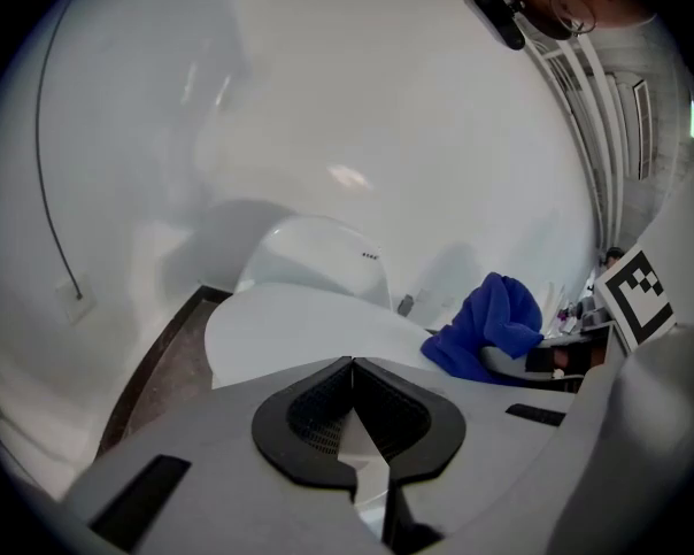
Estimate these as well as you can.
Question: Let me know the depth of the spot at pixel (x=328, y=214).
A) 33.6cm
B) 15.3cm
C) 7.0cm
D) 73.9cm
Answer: D

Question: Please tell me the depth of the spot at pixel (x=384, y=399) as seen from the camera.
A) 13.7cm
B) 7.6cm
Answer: B

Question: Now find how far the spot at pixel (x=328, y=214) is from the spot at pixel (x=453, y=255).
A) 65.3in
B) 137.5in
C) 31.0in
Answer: C

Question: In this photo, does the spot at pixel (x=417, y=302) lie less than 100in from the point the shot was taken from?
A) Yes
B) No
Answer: A

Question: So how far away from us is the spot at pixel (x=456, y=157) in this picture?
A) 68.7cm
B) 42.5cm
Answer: A

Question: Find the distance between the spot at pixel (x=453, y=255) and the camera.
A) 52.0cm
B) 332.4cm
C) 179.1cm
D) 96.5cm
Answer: D

